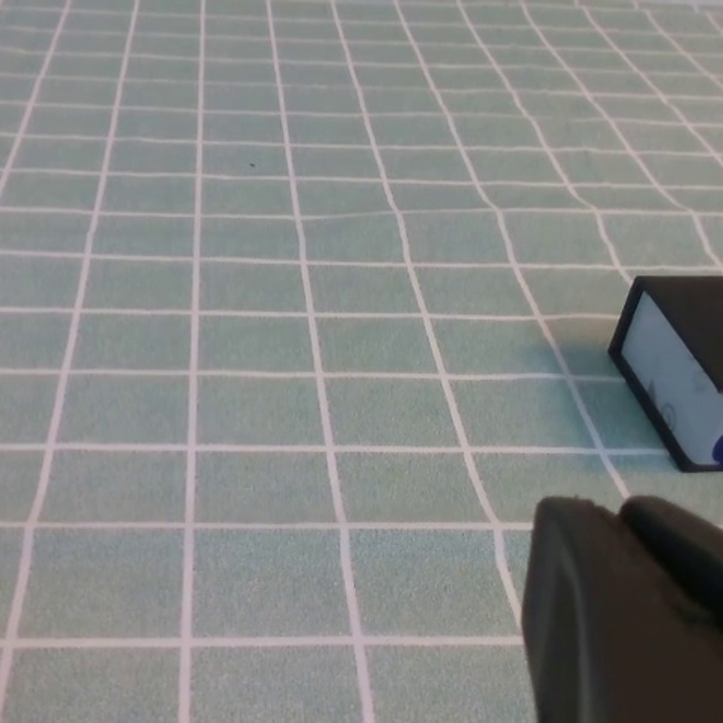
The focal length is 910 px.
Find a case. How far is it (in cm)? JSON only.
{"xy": [684, 371], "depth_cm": 31.9}
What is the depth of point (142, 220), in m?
0.432
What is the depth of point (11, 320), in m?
0.368
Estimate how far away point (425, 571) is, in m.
0.278
